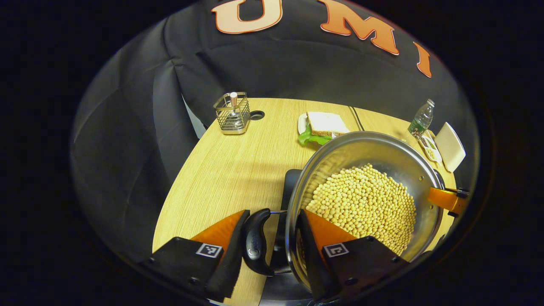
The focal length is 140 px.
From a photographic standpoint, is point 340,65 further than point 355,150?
Yes

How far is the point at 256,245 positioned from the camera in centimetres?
8.1

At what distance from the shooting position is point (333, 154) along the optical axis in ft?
0.531

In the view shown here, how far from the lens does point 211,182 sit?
0.286m

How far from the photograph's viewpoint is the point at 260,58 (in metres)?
0.386

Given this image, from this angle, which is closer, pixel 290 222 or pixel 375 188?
pixel 290 222

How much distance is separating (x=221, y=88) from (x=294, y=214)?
65.0cm

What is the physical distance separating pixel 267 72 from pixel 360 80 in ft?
1.174

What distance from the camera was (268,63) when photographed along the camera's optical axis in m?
0.404

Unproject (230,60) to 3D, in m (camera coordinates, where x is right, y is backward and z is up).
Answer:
(-0.175, -0.411, 0.448)

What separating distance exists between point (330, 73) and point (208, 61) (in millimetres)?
514

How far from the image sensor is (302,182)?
122mm

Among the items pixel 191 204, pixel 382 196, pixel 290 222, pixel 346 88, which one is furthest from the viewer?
pixel 346 88

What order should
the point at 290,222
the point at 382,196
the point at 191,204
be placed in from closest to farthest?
1. the point at 290,222
2. the point at 382,196
3. the point at 191,204

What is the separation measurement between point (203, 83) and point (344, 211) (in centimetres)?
72.5

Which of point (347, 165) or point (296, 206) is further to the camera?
point (347, 165)

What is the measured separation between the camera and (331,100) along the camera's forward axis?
468 millimetres

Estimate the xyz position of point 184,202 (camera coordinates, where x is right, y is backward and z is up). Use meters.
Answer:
(-0.204, -0.247, -0.129)

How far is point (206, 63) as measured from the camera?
1.371 ft

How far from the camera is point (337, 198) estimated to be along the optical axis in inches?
6.01

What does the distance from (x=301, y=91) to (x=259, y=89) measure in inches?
7.15

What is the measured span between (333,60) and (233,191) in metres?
0.536

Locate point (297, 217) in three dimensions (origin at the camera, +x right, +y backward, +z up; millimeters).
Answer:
(23, -107, -65)
